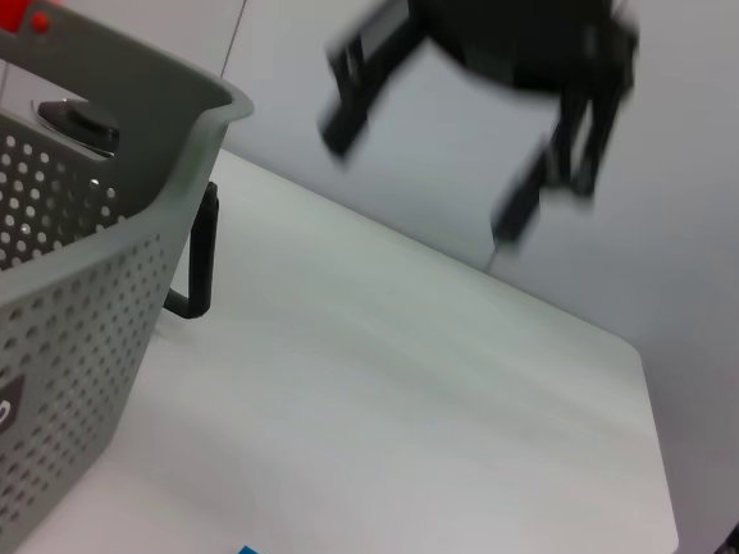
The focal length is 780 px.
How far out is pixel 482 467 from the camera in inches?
20.88

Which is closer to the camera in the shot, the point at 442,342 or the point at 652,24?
the point at 442,342

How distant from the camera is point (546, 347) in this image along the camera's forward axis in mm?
783

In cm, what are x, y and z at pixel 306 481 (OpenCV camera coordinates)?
(-3.6, 11.6, 44.0)

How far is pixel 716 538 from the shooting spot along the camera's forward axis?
94.1 cm

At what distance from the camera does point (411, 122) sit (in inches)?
35.81

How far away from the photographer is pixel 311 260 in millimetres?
746

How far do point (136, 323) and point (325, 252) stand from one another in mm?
450

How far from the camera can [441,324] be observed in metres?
0.731

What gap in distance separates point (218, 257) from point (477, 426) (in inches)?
10.20

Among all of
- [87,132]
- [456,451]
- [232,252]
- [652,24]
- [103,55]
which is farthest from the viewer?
[652,24]

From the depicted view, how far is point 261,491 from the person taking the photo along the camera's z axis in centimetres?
41.7

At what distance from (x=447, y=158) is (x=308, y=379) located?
17.45 inches

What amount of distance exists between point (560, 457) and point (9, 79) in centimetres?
54.7

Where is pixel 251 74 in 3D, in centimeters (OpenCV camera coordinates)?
(-14.2, -24.5, 94.6)

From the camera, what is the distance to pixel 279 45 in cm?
92.7

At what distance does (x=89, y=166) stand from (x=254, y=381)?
18.5 cm

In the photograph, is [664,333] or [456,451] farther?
[664,333]

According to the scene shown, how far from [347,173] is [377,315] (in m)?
0.304

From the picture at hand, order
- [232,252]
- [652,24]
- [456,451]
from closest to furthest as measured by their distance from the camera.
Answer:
[456,451] < [232,252] < [652,24]

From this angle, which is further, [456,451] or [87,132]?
[456,451]

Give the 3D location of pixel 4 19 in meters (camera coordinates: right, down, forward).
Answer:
(-0.178, -0.126, 0.381)

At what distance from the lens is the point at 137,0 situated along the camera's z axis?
3.120ft
